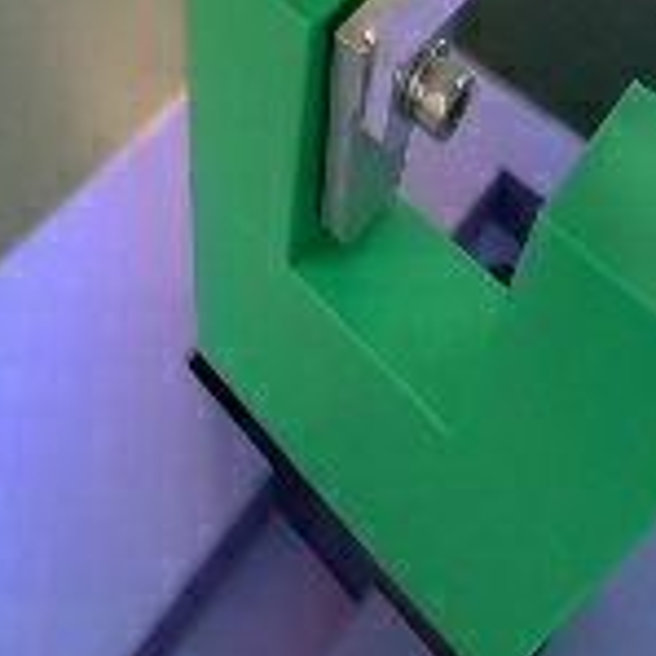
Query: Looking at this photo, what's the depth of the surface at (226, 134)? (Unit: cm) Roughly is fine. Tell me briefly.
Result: 14 cm or so.
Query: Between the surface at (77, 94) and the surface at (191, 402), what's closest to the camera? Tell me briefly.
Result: The surface at (191, 402) is the nearer one.
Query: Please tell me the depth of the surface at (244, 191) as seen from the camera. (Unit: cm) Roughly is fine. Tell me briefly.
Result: Around 14 cm.
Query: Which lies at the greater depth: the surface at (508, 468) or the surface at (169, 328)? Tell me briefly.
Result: The surface at (169, 328) lies farther out.
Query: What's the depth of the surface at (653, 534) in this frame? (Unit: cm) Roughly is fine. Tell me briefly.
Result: Roughly 18 cm from the viewpoint.
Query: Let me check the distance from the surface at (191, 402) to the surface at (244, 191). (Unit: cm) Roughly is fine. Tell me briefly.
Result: It comes to 6 cm.
